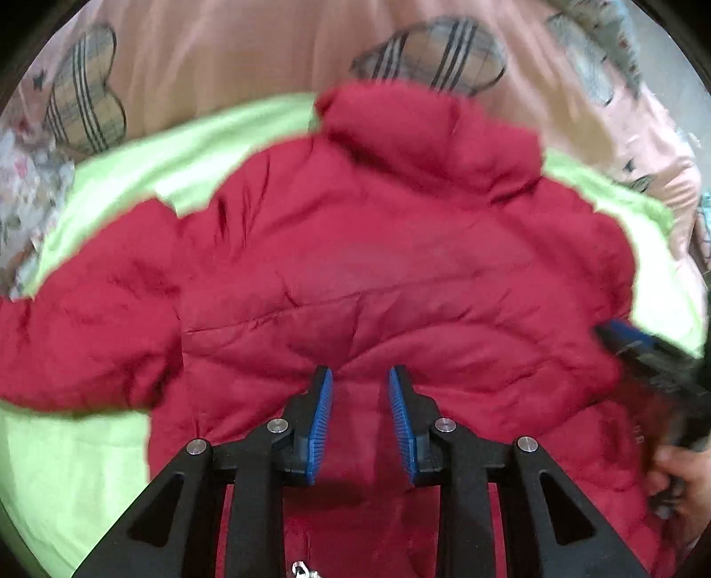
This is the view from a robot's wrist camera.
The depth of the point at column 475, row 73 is 8.8 in.
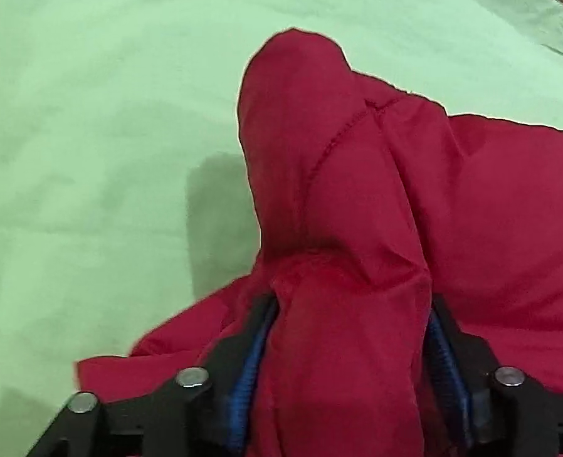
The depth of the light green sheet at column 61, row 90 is 7.1 in.
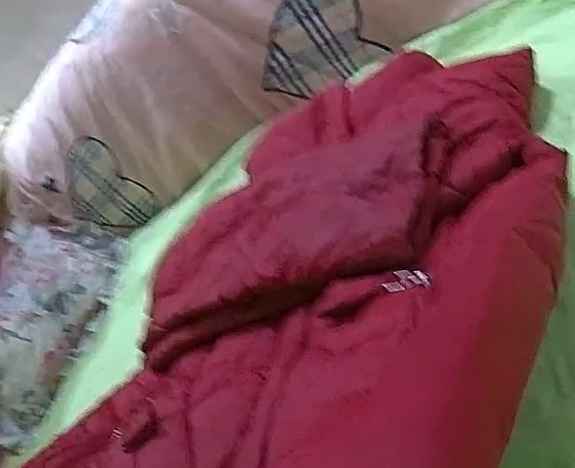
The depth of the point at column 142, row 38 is 29.4 in.
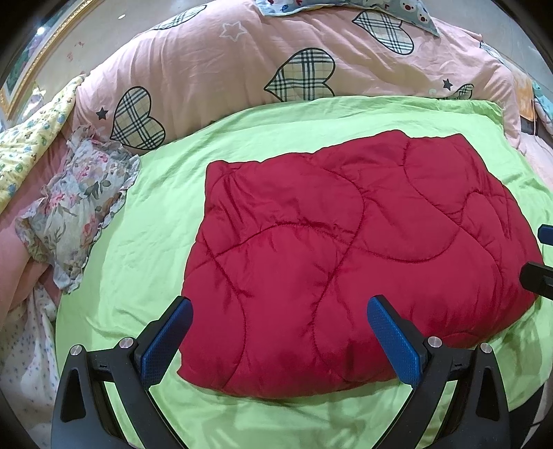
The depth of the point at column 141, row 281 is 12.9 in.
